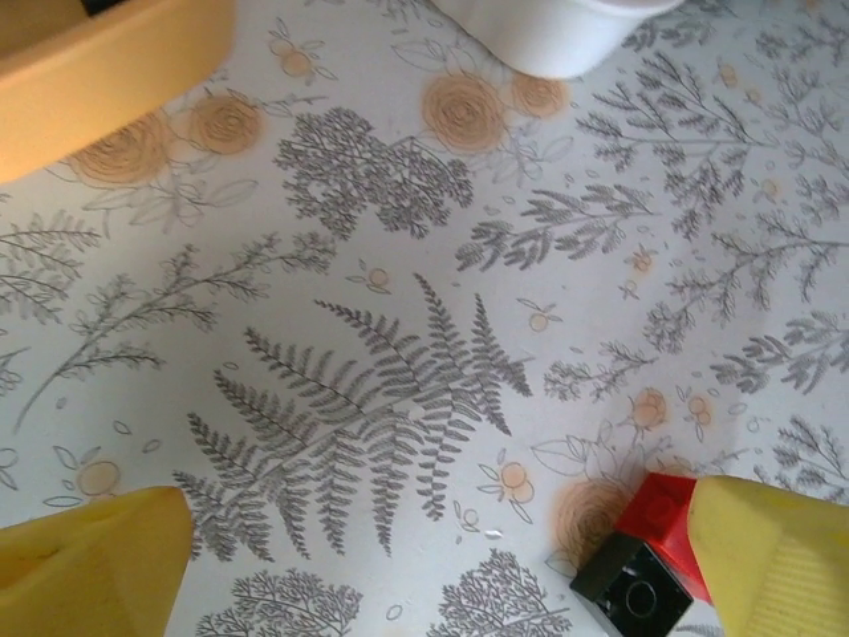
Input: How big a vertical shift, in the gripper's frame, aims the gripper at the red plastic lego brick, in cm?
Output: 8.8 down
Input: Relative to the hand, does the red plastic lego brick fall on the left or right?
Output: right
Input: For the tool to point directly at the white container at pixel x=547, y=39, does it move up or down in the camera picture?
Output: up
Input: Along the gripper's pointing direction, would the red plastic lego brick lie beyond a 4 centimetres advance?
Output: Yes
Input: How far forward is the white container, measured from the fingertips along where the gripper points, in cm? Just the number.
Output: 17.8
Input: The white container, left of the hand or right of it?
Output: right
